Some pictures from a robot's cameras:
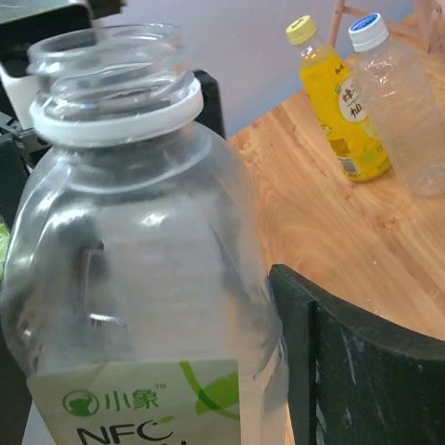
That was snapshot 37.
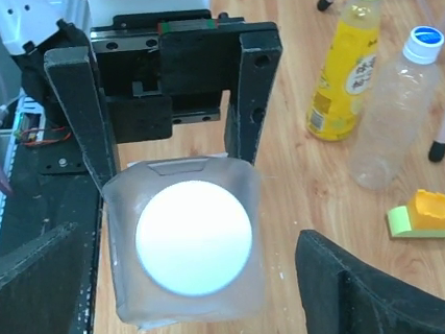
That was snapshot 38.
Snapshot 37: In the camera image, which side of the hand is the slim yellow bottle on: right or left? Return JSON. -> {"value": "right"}
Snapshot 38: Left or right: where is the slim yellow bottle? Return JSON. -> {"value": "right"}
